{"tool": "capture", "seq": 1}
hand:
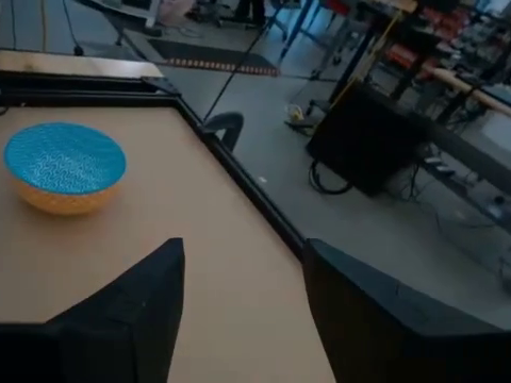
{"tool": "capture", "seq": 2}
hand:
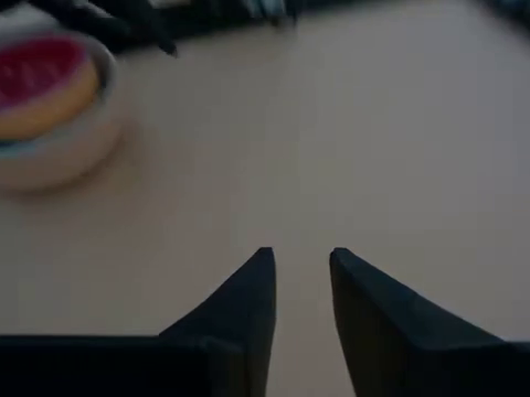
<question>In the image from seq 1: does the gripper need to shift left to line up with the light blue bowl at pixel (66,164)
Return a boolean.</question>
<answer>true</answer>
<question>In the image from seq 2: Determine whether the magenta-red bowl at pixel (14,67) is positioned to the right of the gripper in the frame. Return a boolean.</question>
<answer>false</answer>
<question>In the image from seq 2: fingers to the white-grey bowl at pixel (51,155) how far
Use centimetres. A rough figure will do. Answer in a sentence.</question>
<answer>The white-grey bowl at pixel (51,155) lies roughly 26 cm from the fingertips.</answer>
